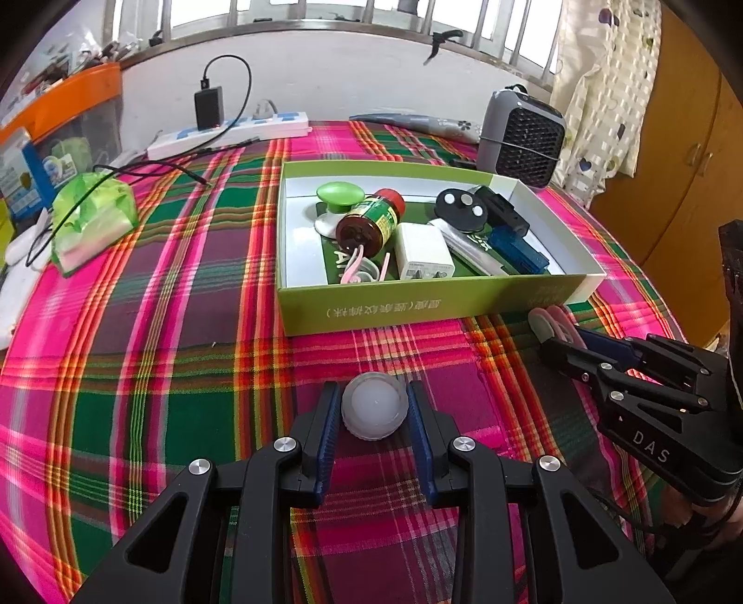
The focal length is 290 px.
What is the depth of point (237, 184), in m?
0.24
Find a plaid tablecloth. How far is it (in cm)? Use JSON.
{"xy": [162, 371], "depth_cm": 11.9}
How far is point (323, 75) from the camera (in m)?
0.43
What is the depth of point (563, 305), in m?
0.19
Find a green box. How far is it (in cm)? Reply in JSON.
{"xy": [418, 304], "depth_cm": 14.3}
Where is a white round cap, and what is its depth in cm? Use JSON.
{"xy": [375, 411], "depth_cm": 10.9}
